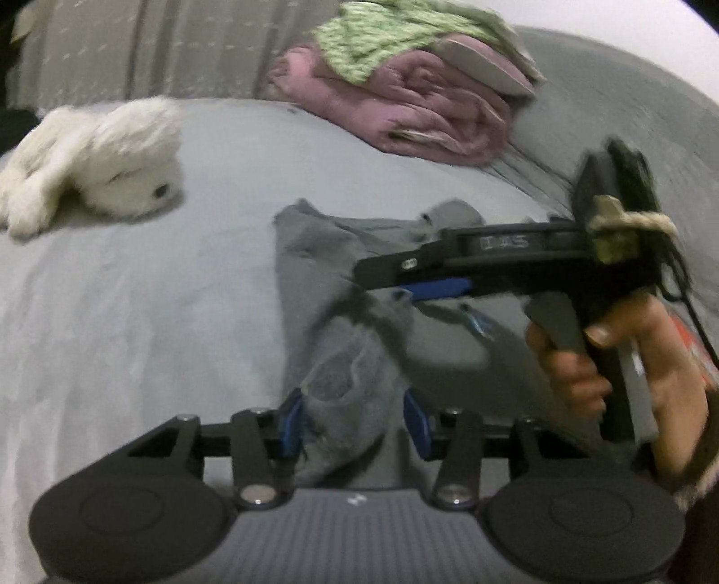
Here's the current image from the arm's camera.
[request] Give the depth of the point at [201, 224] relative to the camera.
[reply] The point at [201, 224] sits about 28.2 cm away.
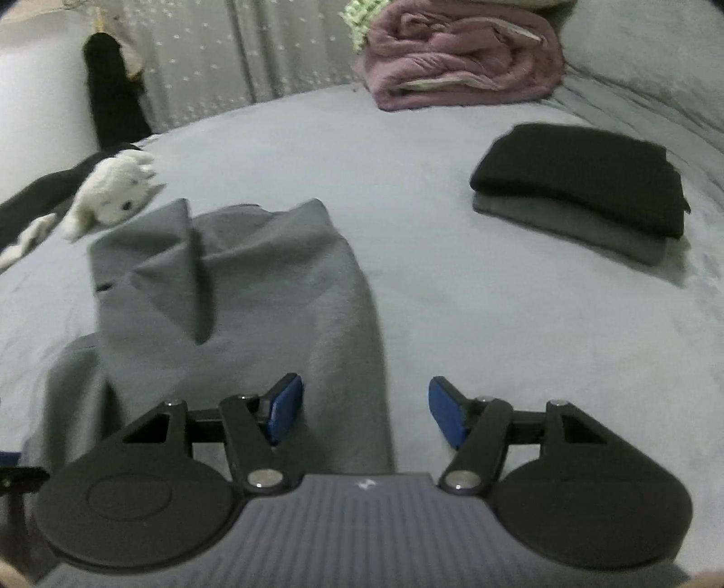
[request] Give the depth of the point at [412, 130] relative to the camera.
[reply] The point at [412, 130] sits about 52.3 cm away.
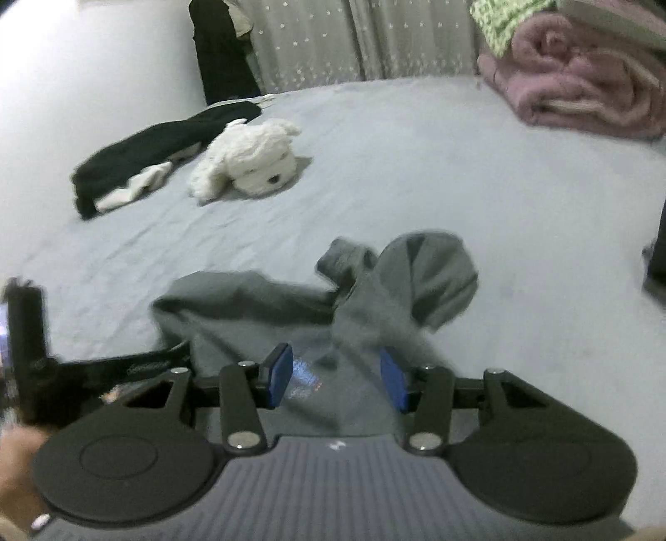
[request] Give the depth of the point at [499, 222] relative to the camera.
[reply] The point at [499, 222] sits about 32.5 cm away.
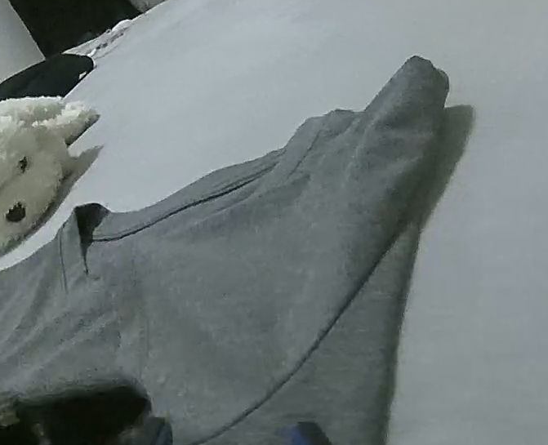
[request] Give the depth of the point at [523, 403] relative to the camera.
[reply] The point at [523, 403] sits about 14.4 cm away.
